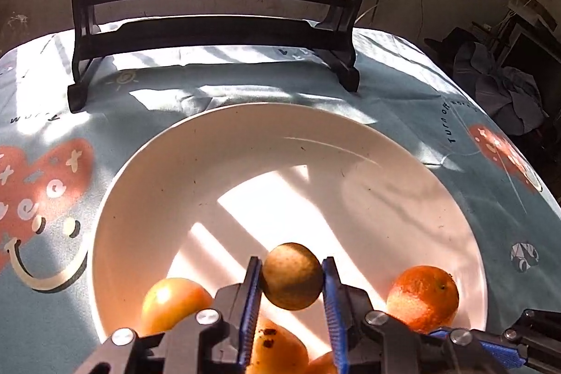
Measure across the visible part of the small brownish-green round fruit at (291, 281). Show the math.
True span ≈ 2.8 cm
Edges: (291, 242), (291, 311)
Span in pixels = 311 − 242 = 69 px
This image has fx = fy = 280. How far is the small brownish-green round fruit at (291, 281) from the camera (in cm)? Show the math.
Distance from the camera = focal length × true span / span in pixels = 280 × 2.8 / 69 = 11.4 cm
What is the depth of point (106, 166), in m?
0.185
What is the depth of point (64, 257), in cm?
13.7
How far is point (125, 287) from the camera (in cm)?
12.6
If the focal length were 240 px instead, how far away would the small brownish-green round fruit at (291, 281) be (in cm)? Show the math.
Distance from the camera = focal length × true span / span in pixels = 240 × 2.8 / 69 = 9.7 cm
